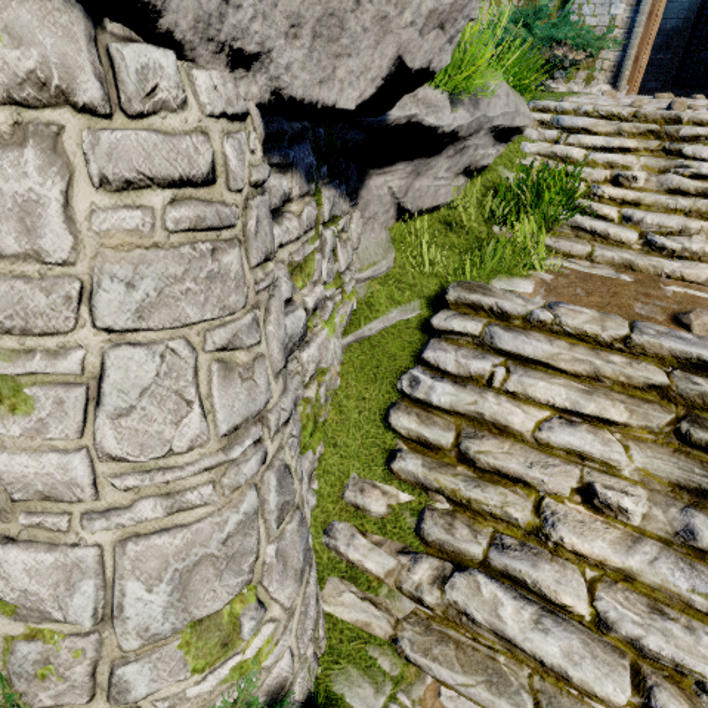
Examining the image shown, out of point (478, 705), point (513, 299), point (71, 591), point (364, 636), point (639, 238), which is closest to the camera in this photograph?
point (71, 591)

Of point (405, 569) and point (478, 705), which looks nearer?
point (478, 705)

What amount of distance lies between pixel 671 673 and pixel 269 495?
2.74m

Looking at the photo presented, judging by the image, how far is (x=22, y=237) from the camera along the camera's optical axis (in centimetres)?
164

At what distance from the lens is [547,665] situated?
295 centimetres

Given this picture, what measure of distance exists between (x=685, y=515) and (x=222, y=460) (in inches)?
124

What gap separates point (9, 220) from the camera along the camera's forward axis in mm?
1624

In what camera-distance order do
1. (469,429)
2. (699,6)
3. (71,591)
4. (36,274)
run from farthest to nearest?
1. (699,6)
2. (469,429)
3. (71,591)
4. (36,274)

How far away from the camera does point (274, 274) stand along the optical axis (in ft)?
8.11

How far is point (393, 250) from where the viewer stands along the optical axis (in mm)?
5391

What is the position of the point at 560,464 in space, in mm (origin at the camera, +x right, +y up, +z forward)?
(1596, -852, 3700)

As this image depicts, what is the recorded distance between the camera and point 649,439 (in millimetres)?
3744

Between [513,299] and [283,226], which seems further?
[513,299]

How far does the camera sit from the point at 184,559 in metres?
2.03

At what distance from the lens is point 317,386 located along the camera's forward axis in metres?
3.84

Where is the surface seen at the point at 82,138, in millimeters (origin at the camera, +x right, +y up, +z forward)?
(-967, 769, 1649)

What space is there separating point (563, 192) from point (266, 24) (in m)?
4.71

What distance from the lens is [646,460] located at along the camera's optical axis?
140 inches

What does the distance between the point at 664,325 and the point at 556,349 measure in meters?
1.26

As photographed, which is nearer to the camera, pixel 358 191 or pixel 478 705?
pixel 478 705

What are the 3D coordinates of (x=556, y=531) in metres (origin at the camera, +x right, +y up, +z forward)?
(1.41, -1.23, 3.35)

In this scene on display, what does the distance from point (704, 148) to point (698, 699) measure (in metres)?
6.23

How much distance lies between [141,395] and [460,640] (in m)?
2.63
